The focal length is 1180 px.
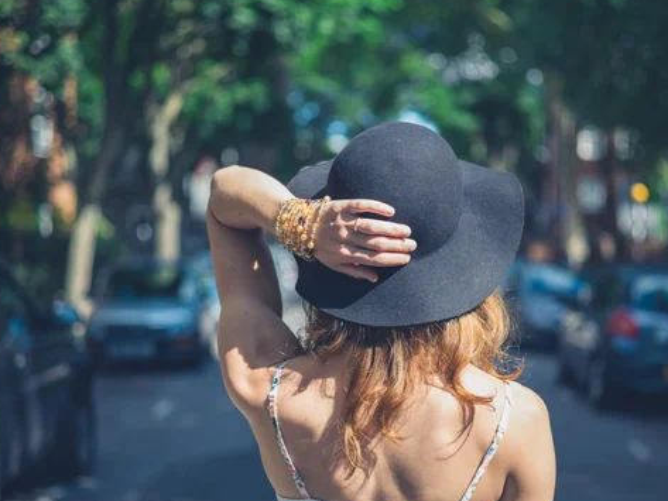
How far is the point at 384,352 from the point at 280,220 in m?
0.28

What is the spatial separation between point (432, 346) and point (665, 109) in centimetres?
1745

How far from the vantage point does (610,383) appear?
12.5 metres

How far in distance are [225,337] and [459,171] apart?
0.52m

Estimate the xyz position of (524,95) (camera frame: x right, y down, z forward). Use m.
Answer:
(5.90, -4.81, 36.44)

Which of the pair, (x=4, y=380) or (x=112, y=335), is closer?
(x=4, y=380)

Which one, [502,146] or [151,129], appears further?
[502,146]

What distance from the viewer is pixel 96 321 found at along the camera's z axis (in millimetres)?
17297

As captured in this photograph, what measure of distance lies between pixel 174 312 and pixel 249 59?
152 inches

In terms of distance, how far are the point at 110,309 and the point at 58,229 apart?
9869 mm

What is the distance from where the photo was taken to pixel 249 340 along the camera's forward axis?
208cm

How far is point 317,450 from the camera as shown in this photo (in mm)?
1982

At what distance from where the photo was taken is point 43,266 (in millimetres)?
24921

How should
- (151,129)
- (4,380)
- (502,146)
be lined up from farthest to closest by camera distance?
(502,146) > (151,129) > (4,380)

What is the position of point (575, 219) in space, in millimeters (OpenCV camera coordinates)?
(7531, -969, 36651)

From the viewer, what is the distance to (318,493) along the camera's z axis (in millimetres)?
2003

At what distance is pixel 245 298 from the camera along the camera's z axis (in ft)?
6.97

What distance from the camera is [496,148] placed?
46.4m

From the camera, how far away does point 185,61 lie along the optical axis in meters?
22.6

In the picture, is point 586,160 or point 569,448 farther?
point 586,160

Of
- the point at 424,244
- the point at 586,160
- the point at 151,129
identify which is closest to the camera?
the point at 424,244

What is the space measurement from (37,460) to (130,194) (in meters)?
30.0

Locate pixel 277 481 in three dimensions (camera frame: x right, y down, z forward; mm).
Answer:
(-99, 405, 2061)
